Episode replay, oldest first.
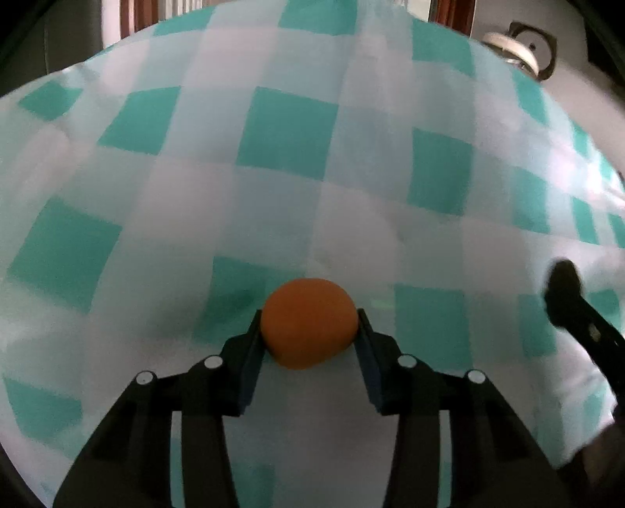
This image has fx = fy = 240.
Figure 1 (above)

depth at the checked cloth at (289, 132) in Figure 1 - 13.2 cm.
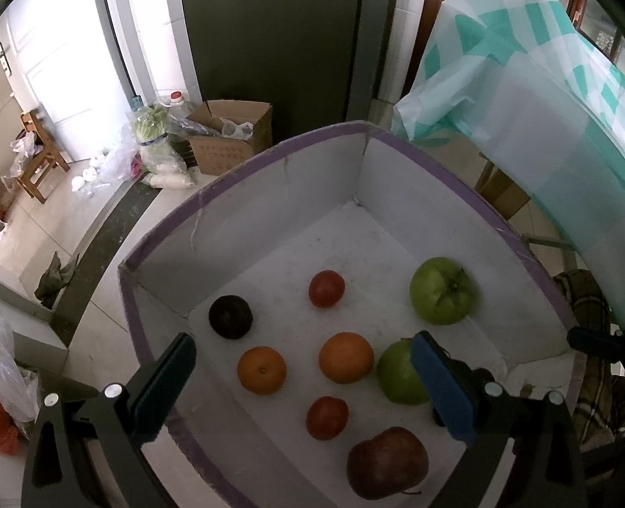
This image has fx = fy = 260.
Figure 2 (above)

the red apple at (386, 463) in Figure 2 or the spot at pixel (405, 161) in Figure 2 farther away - The spot at pixel (405, 161) in Figure 2.
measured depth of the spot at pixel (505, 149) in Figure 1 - 13.6 cm.
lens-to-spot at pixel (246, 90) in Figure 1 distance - 12.3 cm.
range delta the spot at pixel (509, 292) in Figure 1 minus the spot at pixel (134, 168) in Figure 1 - 2.2 cm.
